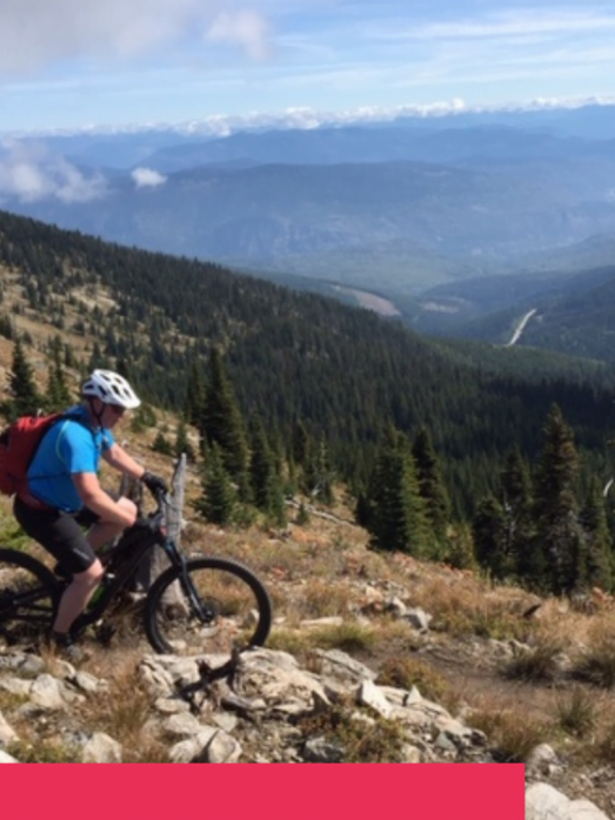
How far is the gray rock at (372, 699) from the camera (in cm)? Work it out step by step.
Opposite edges: (357, 689), (392, 710)
Actual size ≈ 33.5 cm
Size in pixels = √((392 − 357)² + (710 − 689)²) = 41 px
Focal length ≈ 800 px
Distance from the camera = focal length × actual size / size in pixels = 800 × 33.5 / 41 = 653.7 cm
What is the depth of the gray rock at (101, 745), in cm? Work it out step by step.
Opposite edges: (80, 750), (122, 750)
Actual size ≈ 29.3 cm
Size in pixels = 122 − 80 = 42 px
Distance from the camera = focal length × actual size / size in pixels = 800 × 29.3 / 42 = 558.1 cm
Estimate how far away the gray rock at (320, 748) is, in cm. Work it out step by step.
Opposite edges: (300, 754), (345, 754)
Actual size ≈ 34.4 cm
Size in pixels = 345 − 300 = 45 px
Distance from the camera = focal length × actual size / size in pixels = 800 × 34.4 / 45 = 611.6 cm
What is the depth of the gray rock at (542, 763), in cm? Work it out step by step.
Opposite edges: (525, 766), (563, 766)
Actual size ≈ 30.2 cm
Size in pixels = 563 − 525 = 38 px
Distance from the camera = focal length × actual size / size in pixels = 800 × 30.2 / 38 = 635.8 cm
